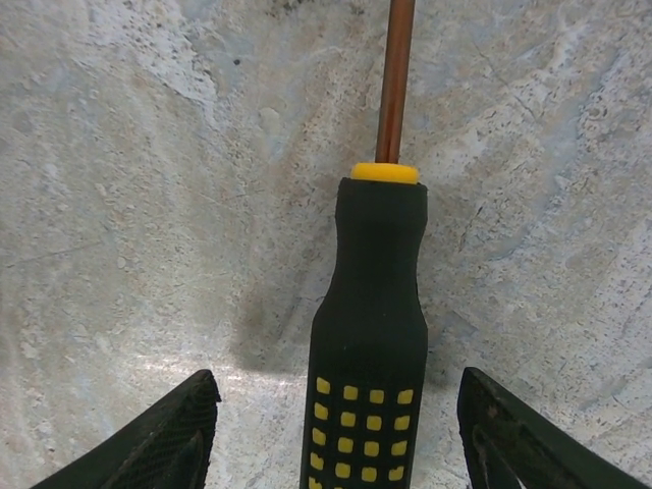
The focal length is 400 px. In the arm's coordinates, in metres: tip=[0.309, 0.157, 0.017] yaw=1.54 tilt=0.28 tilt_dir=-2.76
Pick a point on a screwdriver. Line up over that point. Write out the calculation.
Screwdriver: at (370, 326)
Where the gripper would land: (338, 390)
Offset right in the image ≈ 0.007 m
Offset up in the image ≈ 0.022 m
Image right, in the arm's axes = (cos(yaw), sin(yaw)) = (cos(1.54), sin(1.54)) = (0.031, 1.000)
Image up, in the arm's axes = (-sin(yaw), cos(yaw)) = (-1.000, 0.031)
Move = offset right × image right + offset up × image up = 0.007 × (0.031, 1.000) + 0.022 × (-1.000, 0.031) = (-0.022, 0.008) m
Target = tip + move = (0.309, 0.157) + (-0.022, 0.008) = (0.287, 0.165) m
Distance to move = √((-0.022)² + 0.008²) = 0.023 m
Lined up before moving (within 0.02 m)? 0.023 ≥ 0.02, so no
